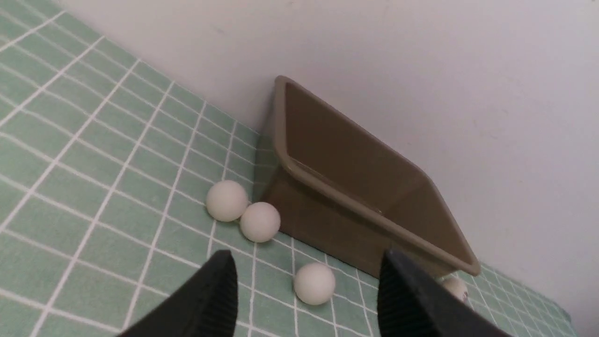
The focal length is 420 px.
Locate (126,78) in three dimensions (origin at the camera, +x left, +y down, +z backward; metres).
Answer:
(0.203, -0.111, -0.492)

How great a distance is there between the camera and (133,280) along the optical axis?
309 millimetres

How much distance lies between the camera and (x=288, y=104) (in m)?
0.576

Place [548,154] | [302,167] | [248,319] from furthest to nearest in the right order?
1. [548,154]
2. [302,167]
3. [248,319]

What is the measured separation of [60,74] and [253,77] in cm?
23.5

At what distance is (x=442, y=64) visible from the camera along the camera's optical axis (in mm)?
582

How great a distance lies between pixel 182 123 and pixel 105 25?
16.1 cm

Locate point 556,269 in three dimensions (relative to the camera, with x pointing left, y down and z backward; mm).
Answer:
(-507, 189, -845)

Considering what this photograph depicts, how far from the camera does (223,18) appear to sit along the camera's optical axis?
52.9 cm

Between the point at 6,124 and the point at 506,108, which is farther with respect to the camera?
the point at 506,108

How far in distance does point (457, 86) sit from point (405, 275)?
56.3 centimetres

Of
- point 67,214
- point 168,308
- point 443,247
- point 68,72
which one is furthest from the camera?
point 443,247

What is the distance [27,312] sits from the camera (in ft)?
0.814

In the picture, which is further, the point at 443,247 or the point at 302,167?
the point at 302,167

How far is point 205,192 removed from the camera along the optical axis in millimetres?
437

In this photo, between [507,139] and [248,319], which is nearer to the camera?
[248,319]

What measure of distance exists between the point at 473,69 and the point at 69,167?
1.683 ft

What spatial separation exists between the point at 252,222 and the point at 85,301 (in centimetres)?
16.7

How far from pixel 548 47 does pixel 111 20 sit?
57.2 cm

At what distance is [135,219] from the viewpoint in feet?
1.149

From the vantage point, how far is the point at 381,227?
1.454 feet

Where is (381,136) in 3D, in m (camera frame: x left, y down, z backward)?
(-0.122, -0.057, -0.641)

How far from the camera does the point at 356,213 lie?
432 mm
